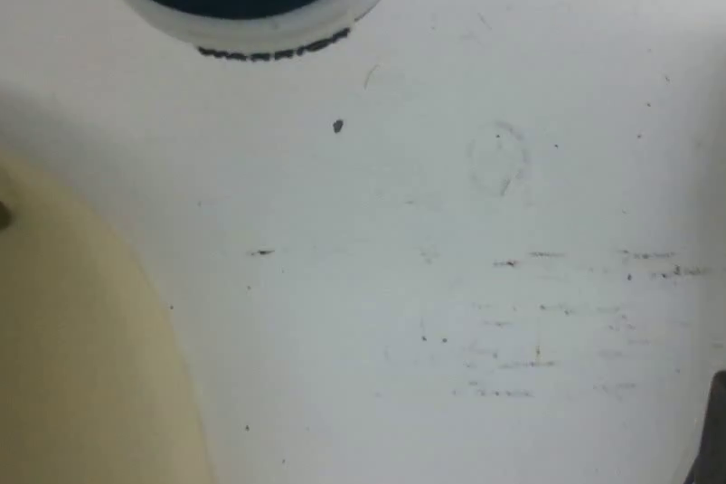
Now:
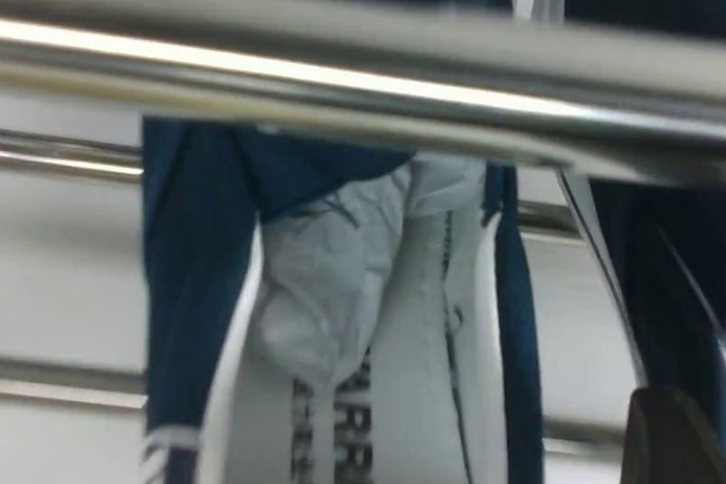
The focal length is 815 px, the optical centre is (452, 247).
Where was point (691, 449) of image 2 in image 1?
on the gripper
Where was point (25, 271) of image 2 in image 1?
out of view
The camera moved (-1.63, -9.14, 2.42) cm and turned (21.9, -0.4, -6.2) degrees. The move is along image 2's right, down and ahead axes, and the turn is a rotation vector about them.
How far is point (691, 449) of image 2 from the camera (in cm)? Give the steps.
Same point in image 1: it moves with the camera, so can't triangulate
Depth: about 9.8 cm
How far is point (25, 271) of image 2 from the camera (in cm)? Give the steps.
Same point in image 1: out of view, so can't triangulate
Depth: about 27.5 cm
